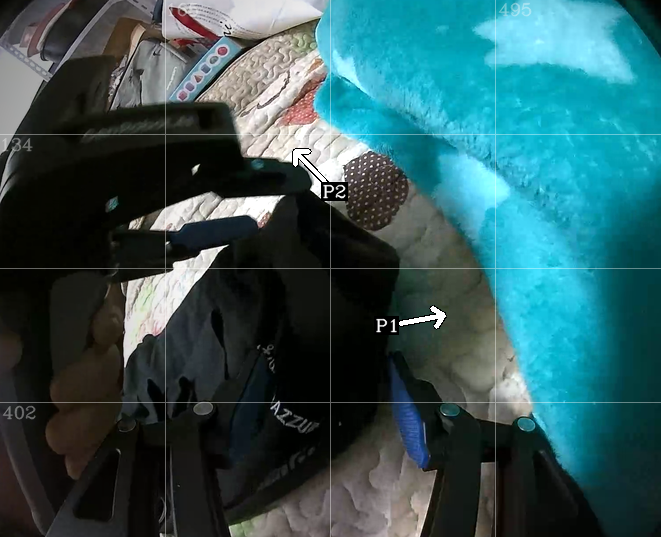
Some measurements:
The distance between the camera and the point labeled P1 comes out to 13 centimeters.
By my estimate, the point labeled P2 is 26 centimeters from the camera.
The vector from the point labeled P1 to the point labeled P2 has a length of 21 centimeters.
